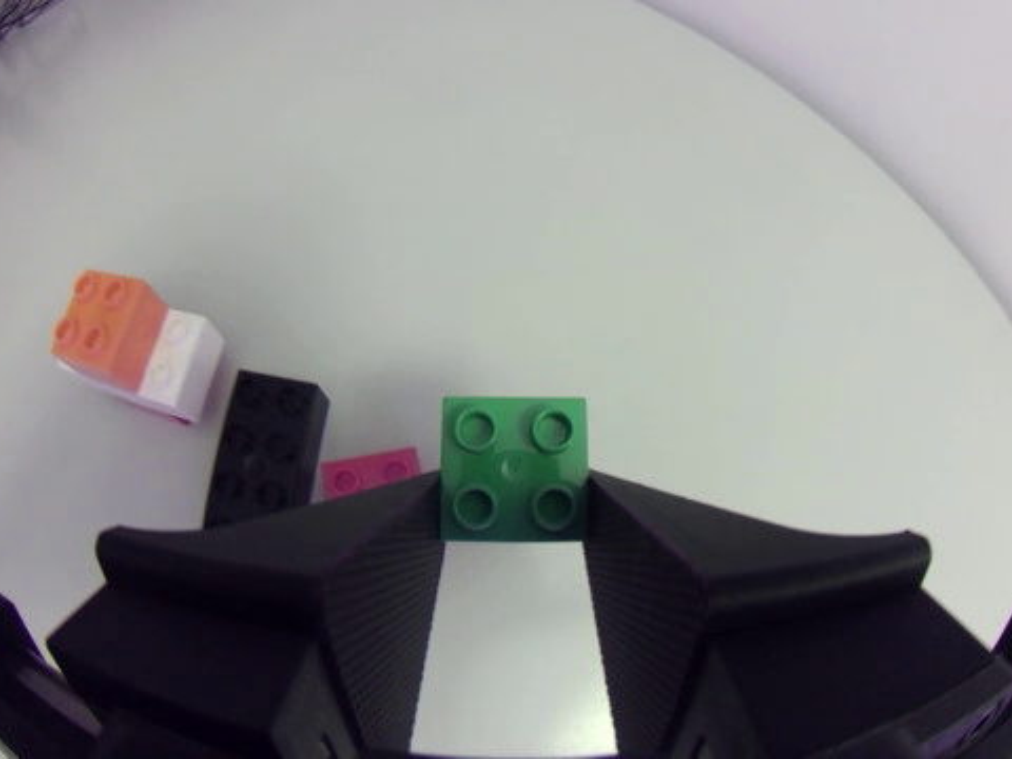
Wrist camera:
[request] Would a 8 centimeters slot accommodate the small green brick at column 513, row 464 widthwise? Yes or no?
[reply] yes
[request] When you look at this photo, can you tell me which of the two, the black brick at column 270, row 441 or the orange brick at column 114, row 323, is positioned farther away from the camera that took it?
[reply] the black brick
